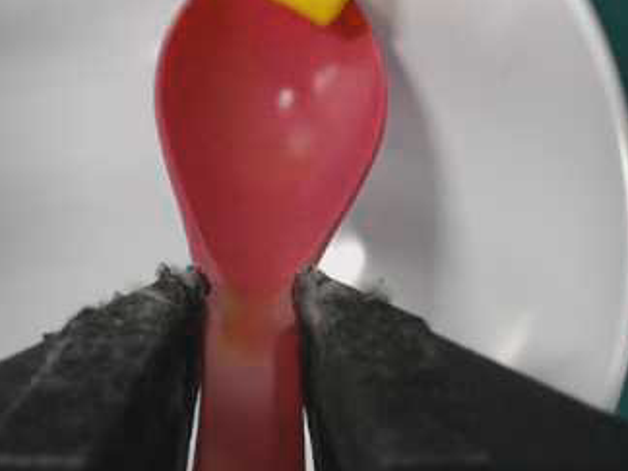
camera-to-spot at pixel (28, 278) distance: 0.24 m
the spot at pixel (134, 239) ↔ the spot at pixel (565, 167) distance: 0.08 m
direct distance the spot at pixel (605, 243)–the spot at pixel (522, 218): 0.02 m
